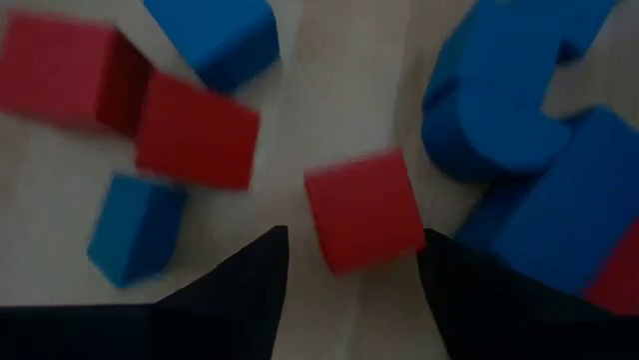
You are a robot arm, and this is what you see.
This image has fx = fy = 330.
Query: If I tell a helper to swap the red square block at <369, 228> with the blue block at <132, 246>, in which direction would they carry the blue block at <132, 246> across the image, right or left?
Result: right
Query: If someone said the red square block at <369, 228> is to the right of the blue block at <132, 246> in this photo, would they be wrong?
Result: no
